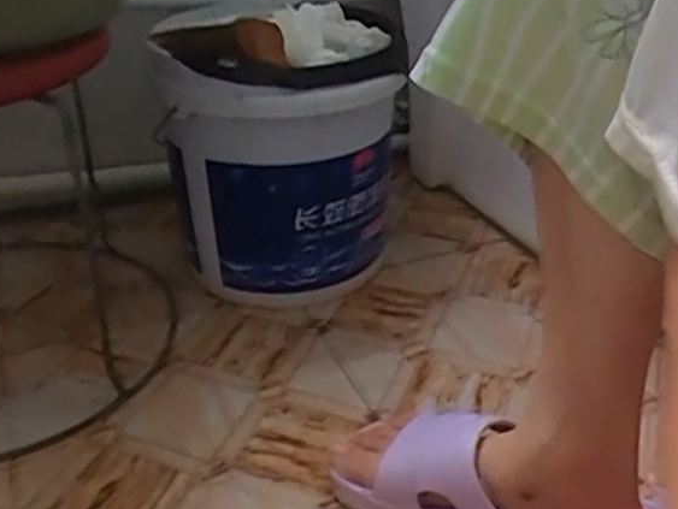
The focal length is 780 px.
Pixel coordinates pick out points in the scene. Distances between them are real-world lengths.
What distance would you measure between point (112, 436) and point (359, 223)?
317mm

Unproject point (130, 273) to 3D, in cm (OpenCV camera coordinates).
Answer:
(-23.7, 2.2, 88.4)

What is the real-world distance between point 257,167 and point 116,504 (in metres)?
0.31

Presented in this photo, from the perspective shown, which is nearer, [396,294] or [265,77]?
[265,77]

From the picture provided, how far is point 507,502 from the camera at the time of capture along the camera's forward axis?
520 mm

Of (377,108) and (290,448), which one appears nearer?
(290,448)

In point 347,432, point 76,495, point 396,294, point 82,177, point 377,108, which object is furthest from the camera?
point 82,177

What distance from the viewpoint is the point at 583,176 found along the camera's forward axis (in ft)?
1.33

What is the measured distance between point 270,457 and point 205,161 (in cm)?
28.4

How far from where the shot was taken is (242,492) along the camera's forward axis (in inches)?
23.93

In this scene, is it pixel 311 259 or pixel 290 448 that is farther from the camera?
pixel 311 259

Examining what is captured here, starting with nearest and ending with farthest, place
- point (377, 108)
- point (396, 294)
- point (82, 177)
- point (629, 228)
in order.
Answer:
point (629, 228)
point (377, 108)
point (396, 294)
point (82, 177)

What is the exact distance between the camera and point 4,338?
0.77 m

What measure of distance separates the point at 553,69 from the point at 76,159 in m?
0.71

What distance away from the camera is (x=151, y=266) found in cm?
93.0

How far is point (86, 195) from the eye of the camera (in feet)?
3.14

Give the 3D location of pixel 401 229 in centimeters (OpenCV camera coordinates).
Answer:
(7.8, -3.1, 96.9)

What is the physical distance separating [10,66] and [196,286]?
13.77 inches

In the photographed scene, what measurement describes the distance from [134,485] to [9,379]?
184 mm

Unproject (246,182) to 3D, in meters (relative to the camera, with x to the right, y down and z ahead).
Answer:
(-0.087, -0.067, 0.727)

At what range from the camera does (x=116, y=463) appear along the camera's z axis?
63.2 centimetres

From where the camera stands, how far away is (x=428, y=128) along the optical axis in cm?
107.2

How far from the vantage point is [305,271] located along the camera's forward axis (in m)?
0.79
